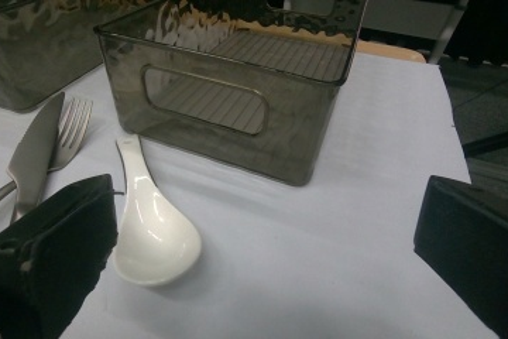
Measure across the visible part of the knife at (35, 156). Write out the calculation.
Actual size ≈ 2.2 cm
Endpoints: (15, 151), (49, 160)
Size in the image = sqrt((49 - 15)^2 + (160 - 151)^2) = 35 px
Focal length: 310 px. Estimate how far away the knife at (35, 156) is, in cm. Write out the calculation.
Distance from the camera = focal length * actual size / size in the image = 310 * 2.2 / 35 = 19.5 cm
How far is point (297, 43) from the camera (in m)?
0.380
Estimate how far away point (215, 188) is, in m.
0.200
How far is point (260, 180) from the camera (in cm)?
20.8
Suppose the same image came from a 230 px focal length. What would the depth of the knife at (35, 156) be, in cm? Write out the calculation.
Distance from the camera = focal length * actual size / size in the image = 230 * 2.2 / 35 = 14.5 cm
